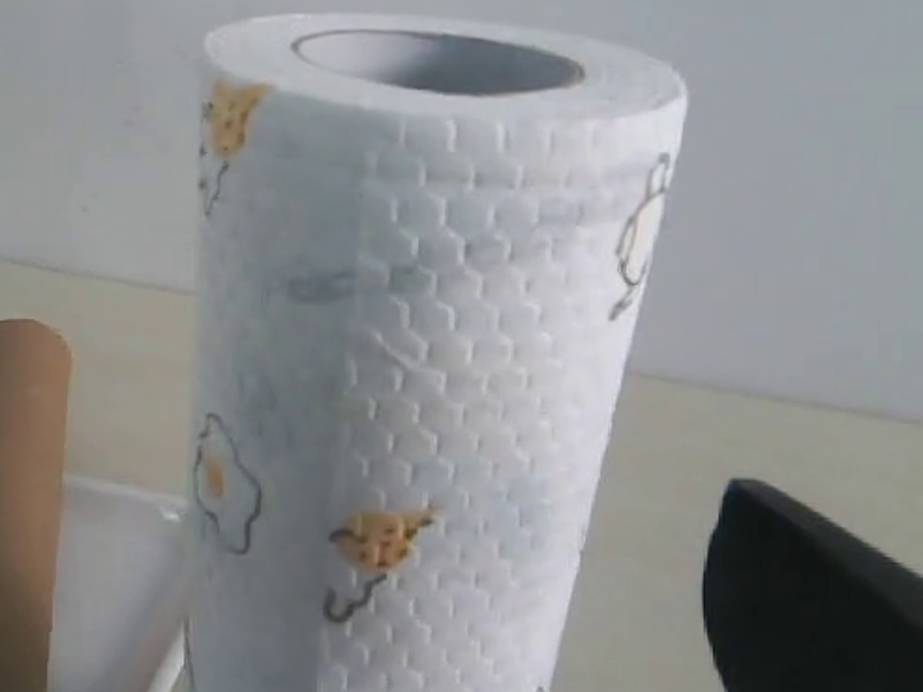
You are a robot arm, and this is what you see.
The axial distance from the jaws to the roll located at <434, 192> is 0.020 meters.
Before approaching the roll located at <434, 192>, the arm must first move 0.012 meters to the right and 0.041 meters up.
